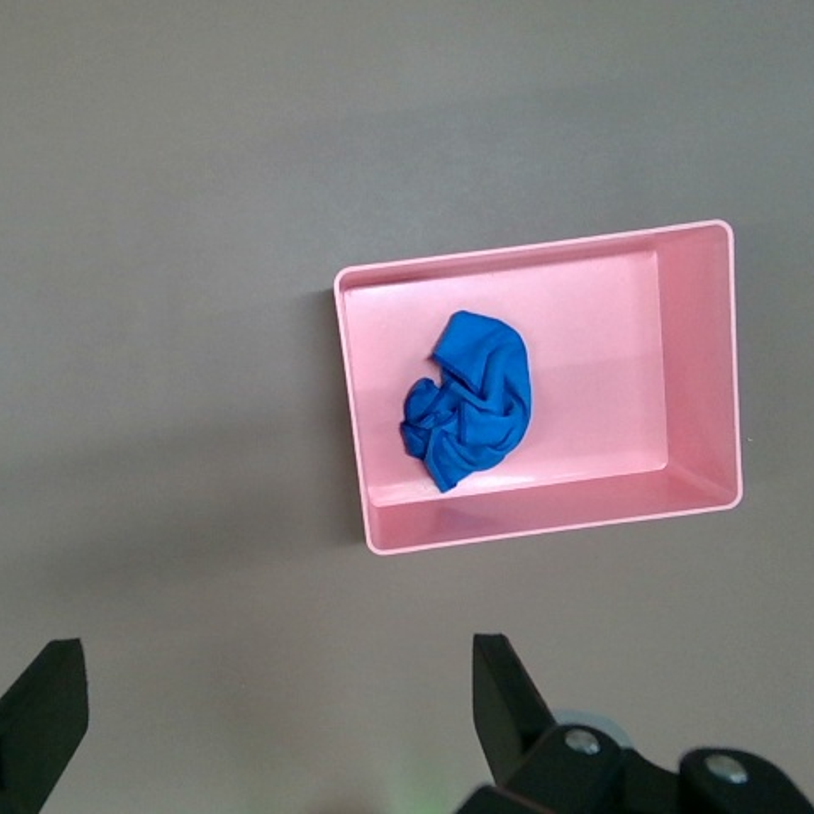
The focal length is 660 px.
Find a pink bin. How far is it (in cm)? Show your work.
Position in the image: (621, 317)
Opposite edges: (352, 413), (735, 364)
Size in pixels = √((735 − 352)² + (413 − 364)²) = 386 px
True size ≈ 33.4 cm
Depth = focal length × true size / size in pixels = 660 × 33.4 / 386 = 57.1 cm
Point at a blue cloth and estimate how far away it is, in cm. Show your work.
Position in the image: (463, 424)
Opposite edges: (432, 475), (513, 330)
Size in pixels = √((513 − 432)² + (475 − 330)²) = 166 px
True size ≈ 15.6 cm
Depth = focal length × true size / size in pixels = 660 × 15.6 / 166 = 62.0 cm
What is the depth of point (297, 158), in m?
0.597
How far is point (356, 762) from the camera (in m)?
0.695
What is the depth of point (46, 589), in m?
0.663
